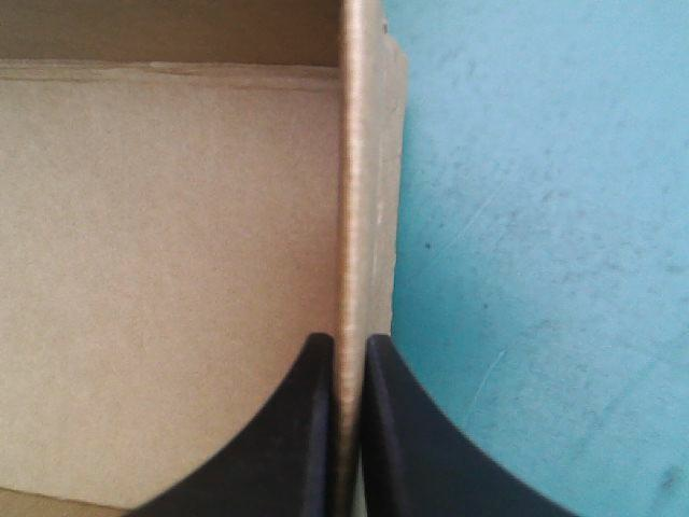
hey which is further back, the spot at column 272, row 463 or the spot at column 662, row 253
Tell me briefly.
Looks like the spot at column 662, row 253.

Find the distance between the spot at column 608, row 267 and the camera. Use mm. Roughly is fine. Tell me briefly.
Maybe 193 mm.

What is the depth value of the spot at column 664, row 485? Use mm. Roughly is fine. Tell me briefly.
Its depth is about 191 mm.

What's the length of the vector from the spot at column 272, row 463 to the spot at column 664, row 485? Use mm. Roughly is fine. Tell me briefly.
I get 183 mm.

